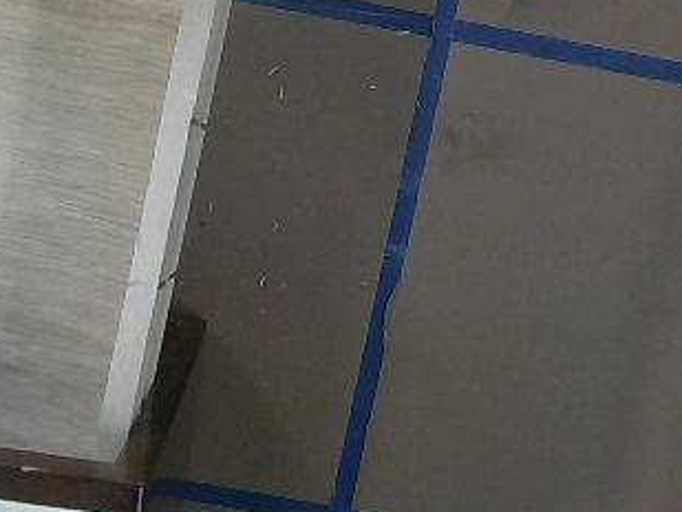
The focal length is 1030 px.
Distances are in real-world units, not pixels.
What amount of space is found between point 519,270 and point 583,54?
0.103 m

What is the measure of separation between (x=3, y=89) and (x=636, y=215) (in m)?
0.292

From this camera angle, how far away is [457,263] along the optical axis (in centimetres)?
48.5

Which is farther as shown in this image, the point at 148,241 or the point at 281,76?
the point at 281,76

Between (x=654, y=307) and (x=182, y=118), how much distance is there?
0.280m

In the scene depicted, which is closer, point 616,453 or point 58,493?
point 58,493

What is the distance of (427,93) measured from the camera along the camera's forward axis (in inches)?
18.61

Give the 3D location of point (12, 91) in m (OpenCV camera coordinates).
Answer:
(-0.112, -0.056, 0.346)

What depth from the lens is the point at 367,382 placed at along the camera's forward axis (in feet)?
1.610

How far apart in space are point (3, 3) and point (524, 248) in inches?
10.21

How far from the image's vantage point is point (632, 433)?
502 mm

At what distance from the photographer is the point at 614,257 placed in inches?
19.24

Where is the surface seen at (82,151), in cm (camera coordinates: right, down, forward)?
(-8.9, -3.6, 34.9)

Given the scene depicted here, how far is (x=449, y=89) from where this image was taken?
47.3 centimetres

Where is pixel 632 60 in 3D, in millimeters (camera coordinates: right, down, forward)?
(133, -89, 476)

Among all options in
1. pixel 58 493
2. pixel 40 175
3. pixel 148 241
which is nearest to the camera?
pixel 58 493

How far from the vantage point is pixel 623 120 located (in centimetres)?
48.0

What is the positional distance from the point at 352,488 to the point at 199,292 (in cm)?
12.1

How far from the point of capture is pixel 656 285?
492 millimetres

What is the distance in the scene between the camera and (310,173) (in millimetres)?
475

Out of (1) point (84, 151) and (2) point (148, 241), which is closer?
(2) point (148, 241)

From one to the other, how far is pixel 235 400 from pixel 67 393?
143 millimetres

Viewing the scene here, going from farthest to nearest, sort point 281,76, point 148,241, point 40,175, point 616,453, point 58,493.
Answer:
point 616,453, point 281,76, point 40,175, point 148,241, point 58,493
